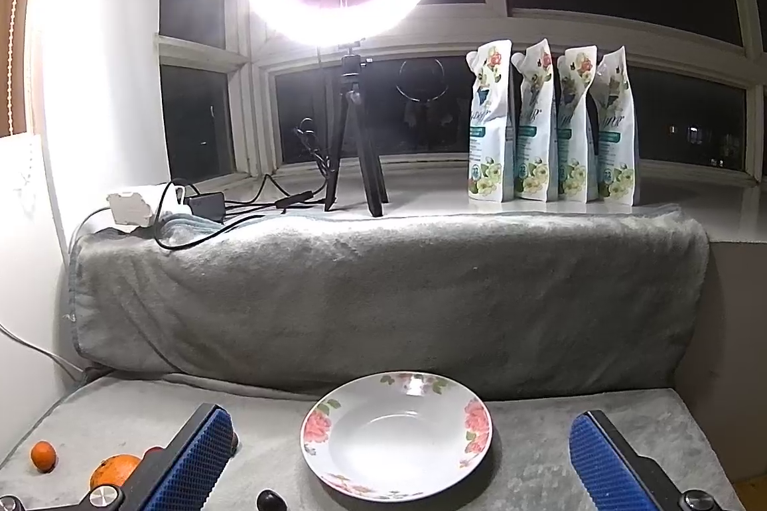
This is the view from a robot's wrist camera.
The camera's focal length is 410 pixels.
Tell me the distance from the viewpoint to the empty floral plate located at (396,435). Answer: Approx. 15.7 inches.
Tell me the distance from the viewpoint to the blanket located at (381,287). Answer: Approx. 16.1 inches.
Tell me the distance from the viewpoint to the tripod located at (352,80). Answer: Approx. 18.1 inches.
